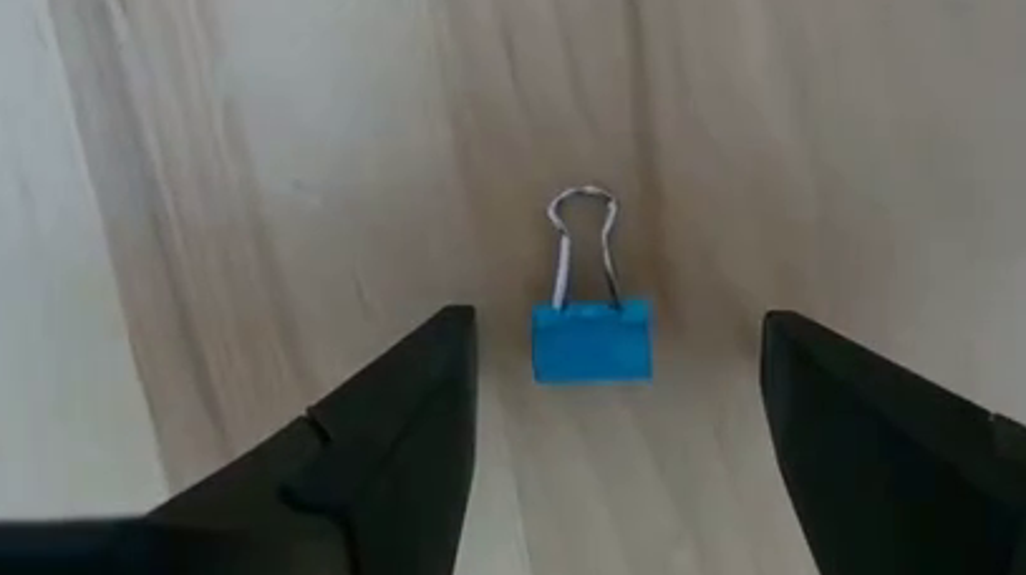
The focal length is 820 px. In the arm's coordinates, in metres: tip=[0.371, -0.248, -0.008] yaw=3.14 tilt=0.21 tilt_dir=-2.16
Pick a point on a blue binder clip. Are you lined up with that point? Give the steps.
Blue binder clip: pixel (588, 336)
Spot straight below the gripper: (613, 340)
Error right in the picture ~ -0.005 m
Error up in the picture ~ 0.004 m
Picture right, in the arm's axes = (cos(yaw), sin(yaw)) = (cos(3.14), sin(3.14)) = (-1.000, 0.002)
Picture up, in the arm's axes = (-sin(yaw), cos(yaw)) = (-0.002, -1.000)
Move = error right * picture right + error up * picture up = -0.005 * (-1.000, 0.002) + 0.004 * (-0.002, -1.000) = (0.005, -0.004) m
Target = tip + move = (0.371, -0.248) + (0.005, -0.004) = (0.376, -0.252) m
Length of the move = sqrt(0.005**2 + (-0.004)**2) = 0.006 m
Lined up (within 0.02 m)? 0.006 < 0.02, so yes
